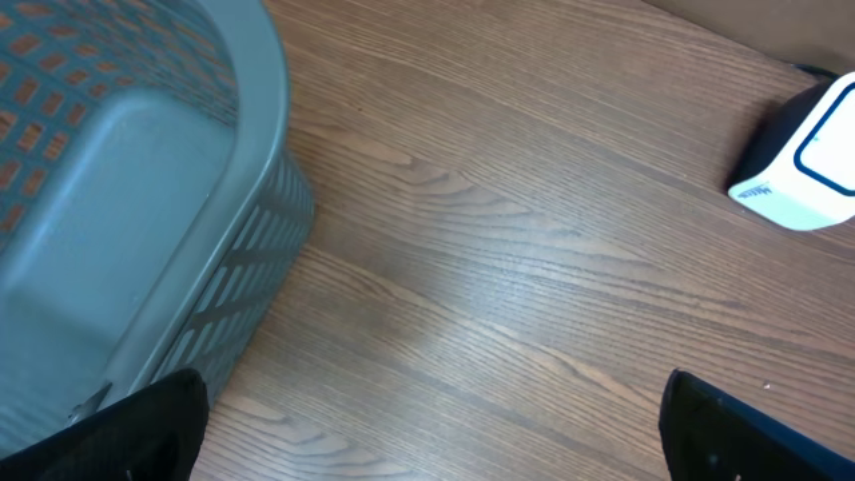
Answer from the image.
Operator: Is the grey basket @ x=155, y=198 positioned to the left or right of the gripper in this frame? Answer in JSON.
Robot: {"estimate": "left"}
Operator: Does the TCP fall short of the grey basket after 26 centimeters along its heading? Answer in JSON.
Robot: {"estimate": true}
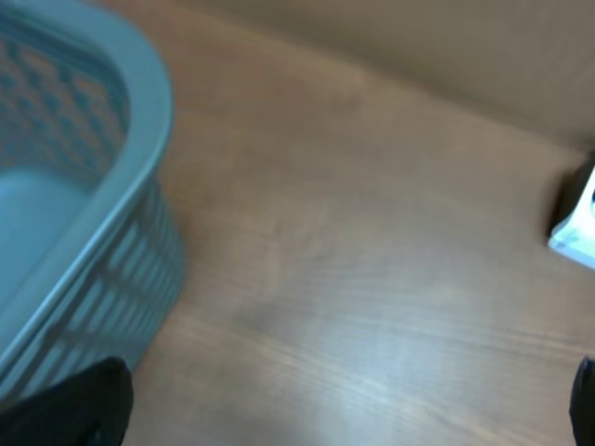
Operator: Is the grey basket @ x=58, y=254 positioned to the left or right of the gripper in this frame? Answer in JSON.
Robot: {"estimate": "left"}
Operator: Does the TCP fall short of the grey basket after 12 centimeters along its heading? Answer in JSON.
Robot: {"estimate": false}
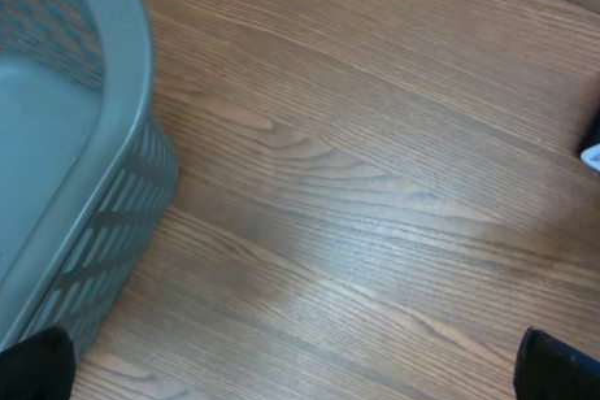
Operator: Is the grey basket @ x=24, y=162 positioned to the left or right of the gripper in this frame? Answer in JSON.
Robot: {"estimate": "left"}
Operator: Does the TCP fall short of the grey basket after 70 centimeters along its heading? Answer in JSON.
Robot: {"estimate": false}
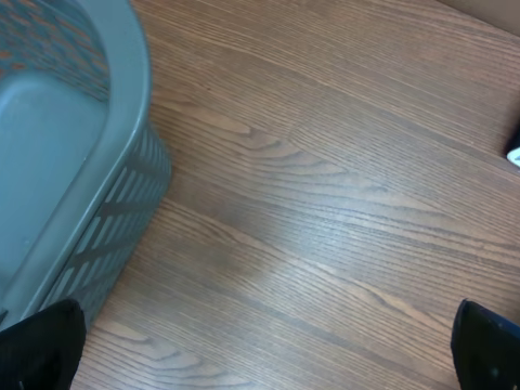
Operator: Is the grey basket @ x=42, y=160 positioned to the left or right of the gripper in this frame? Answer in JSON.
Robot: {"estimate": "left"}
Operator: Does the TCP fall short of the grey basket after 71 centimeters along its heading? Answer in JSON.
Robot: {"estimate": false}
